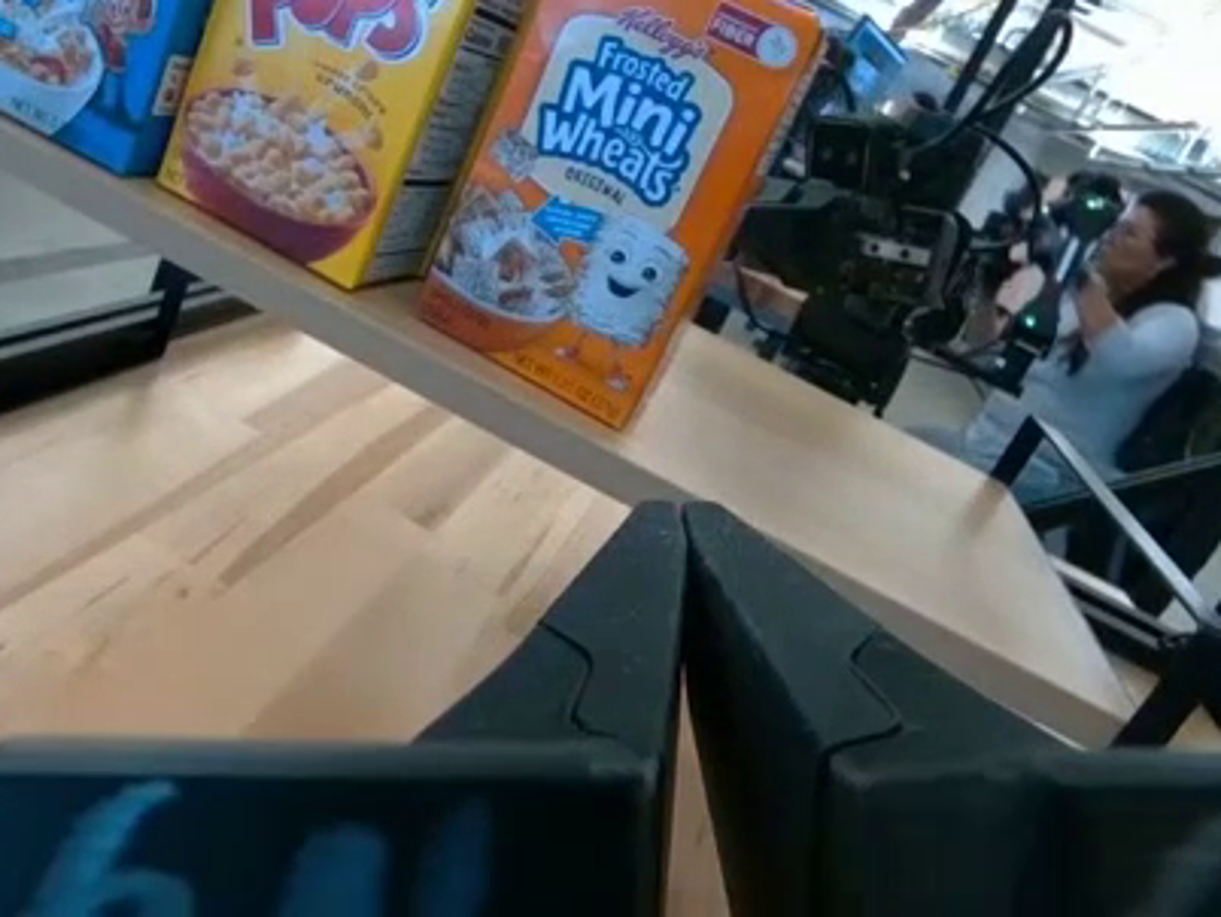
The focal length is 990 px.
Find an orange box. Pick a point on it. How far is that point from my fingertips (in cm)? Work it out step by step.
Where the fingertips would meet: at (693, 551), depth: about 11.0 cm
Orange box: at (651, 86), depth: about 25.7 cm
Ahead = object depth - fingertip depth = 25.7 - 11.0 = 14.7 cm
Right of the fingertips: about 0.3 cm
Down from the fingertips: about -9.6 cm
Total distance = sqrt(ahead^2 + right^2 + down^2) = sqrt(14.7^2 + 0.3^2 + (-9.6)^2) = 17.6 cm
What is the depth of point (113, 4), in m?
0.27
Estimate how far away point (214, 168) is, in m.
0.29
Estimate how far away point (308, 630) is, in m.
0.37
